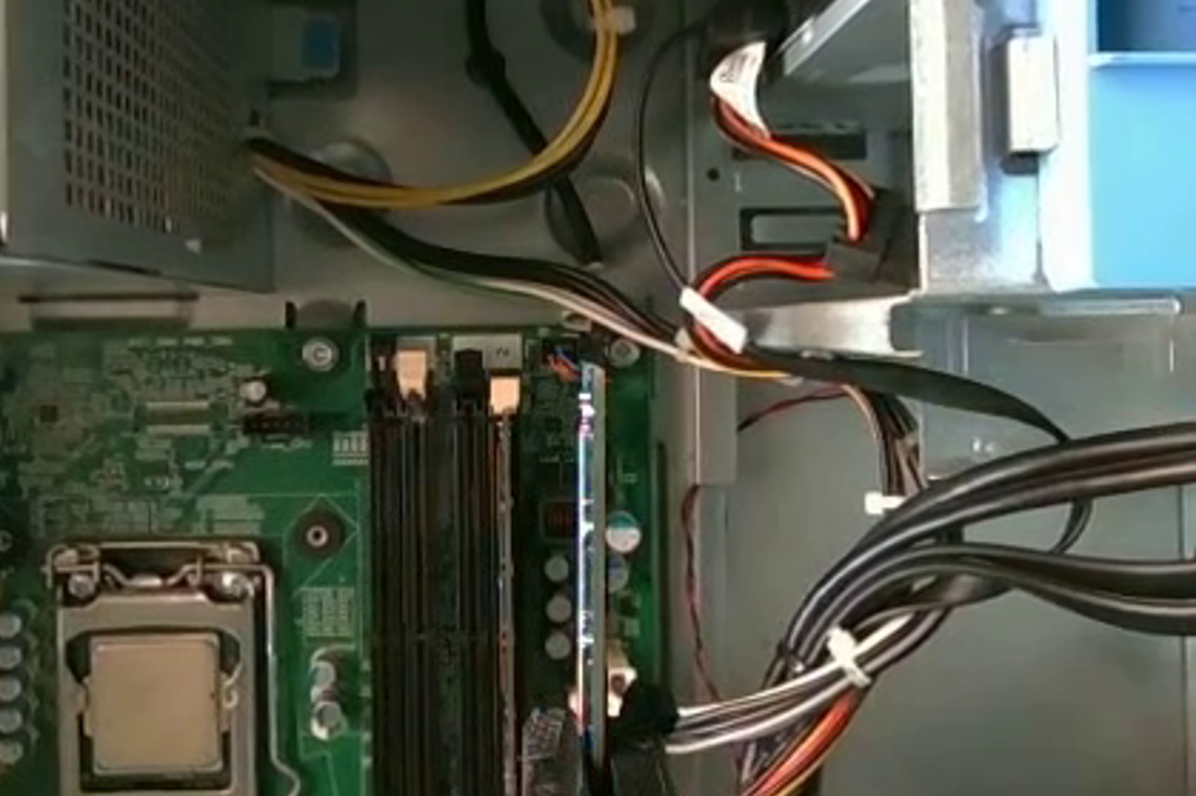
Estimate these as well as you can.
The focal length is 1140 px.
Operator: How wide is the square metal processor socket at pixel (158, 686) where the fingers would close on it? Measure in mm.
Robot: Maybe 31mm.
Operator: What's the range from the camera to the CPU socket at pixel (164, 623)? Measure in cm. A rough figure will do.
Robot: 26cm, roughly.
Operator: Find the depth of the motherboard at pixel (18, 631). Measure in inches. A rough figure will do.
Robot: I'd estimate 10in.
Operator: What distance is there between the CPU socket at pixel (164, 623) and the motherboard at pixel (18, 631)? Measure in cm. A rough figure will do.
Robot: It's about 4cm.
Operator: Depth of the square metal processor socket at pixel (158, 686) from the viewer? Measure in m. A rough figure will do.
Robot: Depth: 0.26m.
